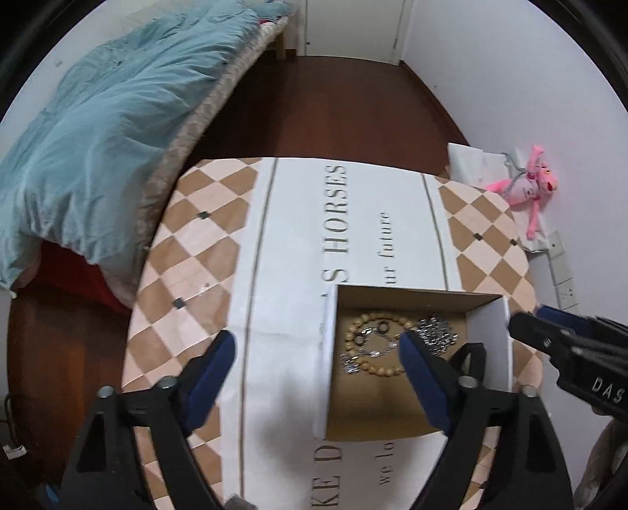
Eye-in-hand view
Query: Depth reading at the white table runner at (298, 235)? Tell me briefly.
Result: Around 28.0cm.
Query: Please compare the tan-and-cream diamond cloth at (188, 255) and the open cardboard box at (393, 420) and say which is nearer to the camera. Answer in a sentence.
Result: The open cardboard box is closer.
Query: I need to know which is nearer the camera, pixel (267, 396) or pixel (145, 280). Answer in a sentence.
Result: I'd say pixel (267, 396).
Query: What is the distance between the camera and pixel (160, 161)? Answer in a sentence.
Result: The depth is 32.3cm.
